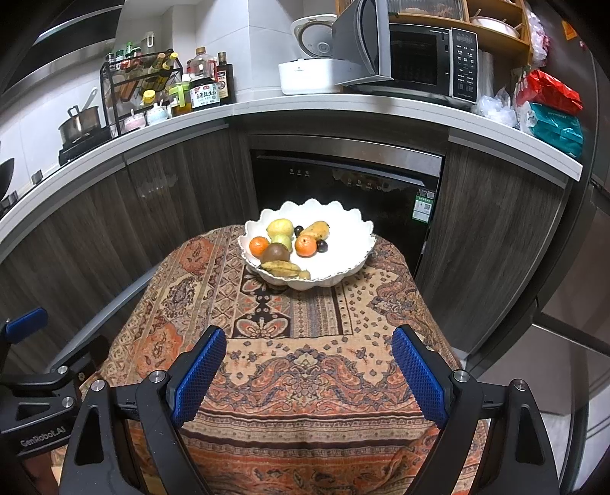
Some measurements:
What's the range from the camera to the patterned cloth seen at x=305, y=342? 36 cm.
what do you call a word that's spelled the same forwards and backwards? a palindrome
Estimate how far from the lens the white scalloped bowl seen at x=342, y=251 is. Approximately 52 cm.
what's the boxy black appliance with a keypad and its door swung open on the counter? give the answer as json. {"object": "microwave"}
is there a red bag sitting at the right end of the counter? yes, there is
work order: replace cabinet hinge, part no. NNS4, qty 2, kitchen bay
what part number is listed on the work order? NNS4
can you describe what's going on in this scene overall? it's a kitchen with dark wood-look cabinets and a pale curved-looking countertop holding bottles, pots and appliances. in front is a table with a patterned cloth and a white scalloped dish of fruit. two black gripper fingers with blue pads reach in from the bottom.
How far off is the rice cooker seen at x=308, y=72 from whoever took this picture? Approximately 65 cm.
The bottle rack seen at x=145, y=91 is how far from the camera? The camera is 56 cm from the bottle rack seen at x=145, y=91.
